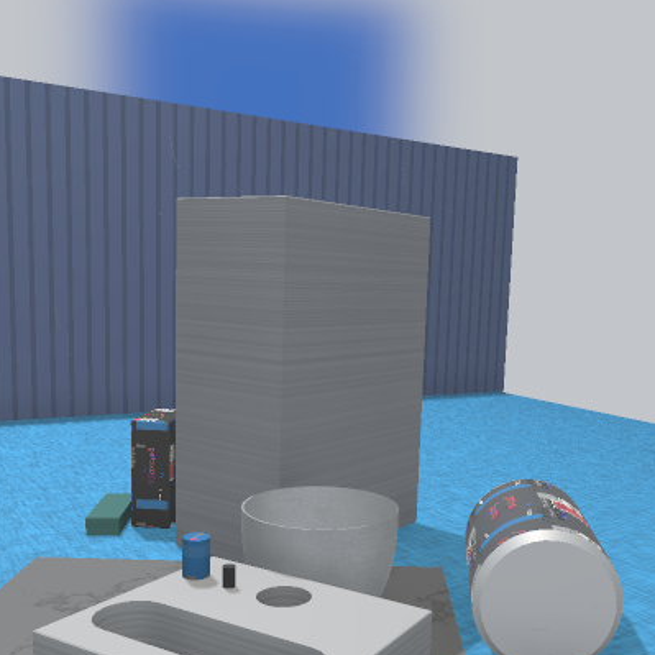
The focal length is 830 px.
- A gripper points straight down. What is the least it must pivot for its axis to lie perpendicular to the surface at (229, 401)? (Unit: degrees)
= 90
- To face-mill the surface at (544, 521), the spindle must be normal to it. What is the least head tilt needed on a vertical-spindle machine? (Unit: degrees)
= 3
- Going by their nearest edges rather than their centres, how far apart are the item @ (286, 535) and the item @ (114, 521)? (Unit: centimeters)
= 15.8
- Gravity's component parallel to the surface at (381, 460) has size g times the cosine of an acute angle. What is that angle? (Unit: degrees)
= 0
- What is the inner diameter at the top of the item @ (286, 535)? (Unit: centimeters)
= 8.6
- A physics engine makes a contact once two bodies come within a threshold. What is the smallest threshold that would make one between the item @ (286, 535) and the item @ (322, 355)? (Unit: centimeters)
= 1.4
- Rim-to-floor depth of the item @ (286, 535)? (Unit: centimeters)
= 5.9
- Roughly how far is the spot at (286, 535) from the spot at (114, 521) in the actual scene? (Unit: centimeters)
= 22.5
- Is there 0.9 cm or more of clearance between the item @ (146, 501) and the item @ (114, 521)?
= No.
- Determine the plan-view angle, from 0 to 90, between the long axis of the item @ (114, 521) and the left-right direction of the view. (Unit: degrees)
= 88
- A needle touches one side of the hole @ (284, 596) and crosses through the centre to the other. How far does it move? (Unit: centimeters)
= 2.6
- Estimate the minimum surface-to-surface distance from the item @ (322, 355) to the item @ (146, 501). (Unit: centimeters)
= 3.3
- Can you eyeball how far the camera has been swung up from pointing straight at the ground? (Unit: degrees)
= 86
